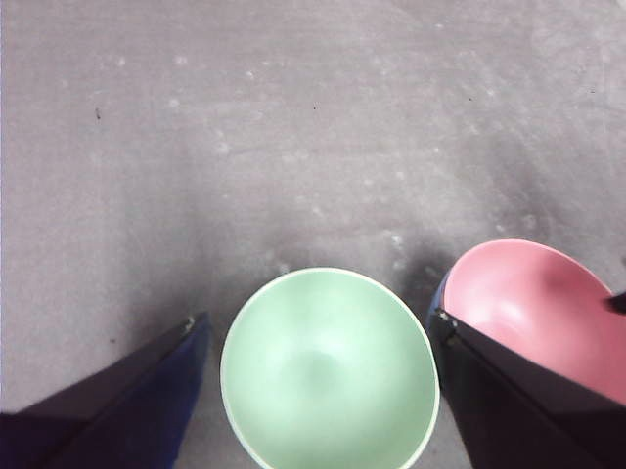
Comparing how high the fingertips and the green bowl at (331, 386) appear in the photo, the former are higher.
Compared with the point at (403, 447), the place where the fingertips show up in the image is higher.
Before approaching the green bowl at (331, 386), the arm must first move 0.8 centimetres to the right and 16.9 centimetres down.
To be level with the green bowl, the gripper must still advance 17.9 centimetres.
